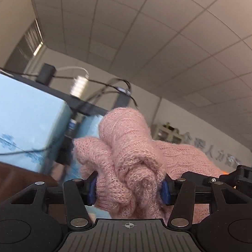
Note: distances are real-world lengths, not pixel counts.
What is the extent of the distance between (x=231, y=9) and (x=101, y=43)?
2431mm

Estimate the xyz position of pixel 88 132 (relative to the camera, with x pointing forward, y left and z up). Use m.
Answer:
(0.365, 0.082, -0.014)

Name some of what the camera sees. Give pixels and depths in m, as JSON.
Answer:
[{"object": "folded pink knit sweater", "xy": [129, 156], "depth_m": 0.120}]

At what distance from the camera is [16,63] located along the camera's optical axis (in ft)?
9.377

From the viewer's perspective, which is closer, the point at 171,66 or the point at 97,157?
the point at 97,157

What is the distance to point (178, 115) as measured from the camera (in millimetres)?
4586

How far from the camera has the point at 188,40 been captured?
2092mm

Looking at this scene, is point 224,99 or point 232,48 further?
point 224,99

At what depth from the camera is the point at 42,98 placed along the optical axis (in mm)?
346

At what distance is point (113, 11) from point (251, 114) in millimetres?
3436

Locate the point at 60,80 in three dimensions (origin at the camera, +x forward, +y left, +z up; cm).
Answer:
(388.6, 160.8, 113.1)

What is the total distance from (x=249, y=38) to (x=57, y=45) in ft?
12.984

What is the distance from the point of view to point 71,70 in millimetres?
3967

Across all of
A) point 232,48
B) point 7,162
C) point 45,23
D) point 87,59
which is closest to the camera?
point 7,162

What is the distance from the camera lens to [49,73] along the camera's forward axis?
17.91 inches

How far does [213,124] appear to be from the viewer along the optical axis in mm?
4711

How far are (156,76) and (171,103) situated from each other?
127.4 cm

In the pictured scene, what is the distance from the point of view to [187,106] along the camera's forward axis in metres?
4.351
